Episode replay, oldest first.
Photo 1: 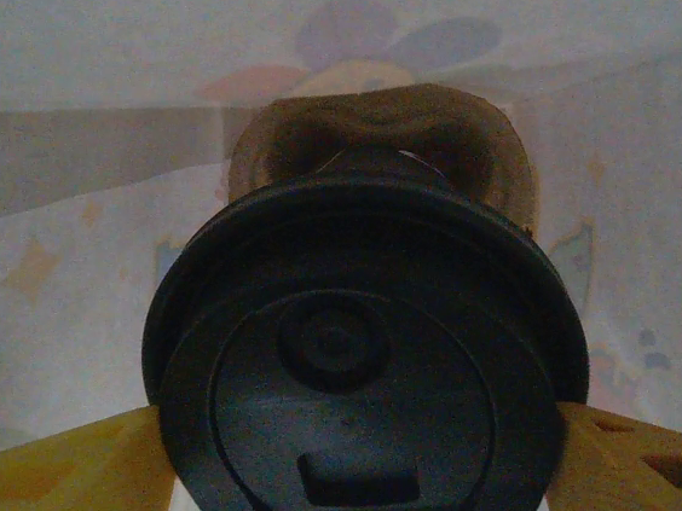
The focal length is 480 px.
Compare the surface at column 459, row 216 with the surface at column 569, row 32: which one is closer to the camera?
The surface at column 459, row 216.
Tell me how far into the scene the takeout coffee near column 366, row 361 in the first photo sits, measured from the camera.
3.1 inches.
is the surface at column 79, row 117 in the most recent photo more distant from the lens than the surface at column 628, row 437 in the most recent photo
Yes.
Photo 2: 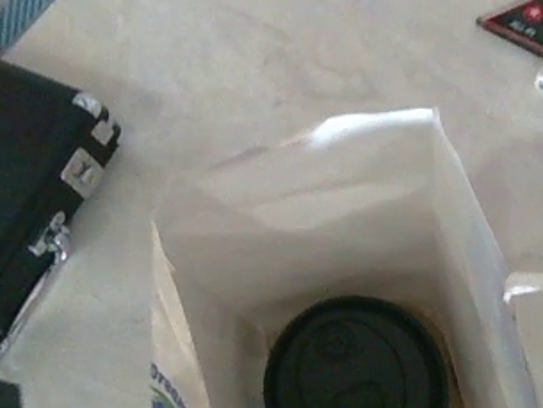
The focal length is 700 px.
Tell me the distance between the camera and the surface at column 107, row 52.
24.6 inches.
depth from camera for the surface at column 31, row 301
21.0 inches.
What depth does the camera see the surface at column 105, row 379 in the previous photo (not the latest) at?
10.1 inches.
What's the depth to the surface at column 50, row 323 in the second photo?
20.9 inches.
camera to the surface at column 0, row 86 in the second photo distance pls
21.4 inches.
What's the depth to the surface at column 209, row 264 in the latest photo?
11.2 inches.
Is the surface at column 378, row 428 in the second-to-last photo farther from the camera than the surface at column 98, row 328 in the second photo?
No.
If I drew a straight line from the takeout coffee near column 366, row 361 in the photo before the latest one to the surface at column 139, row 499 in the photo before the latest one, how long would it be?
1.7 inches.
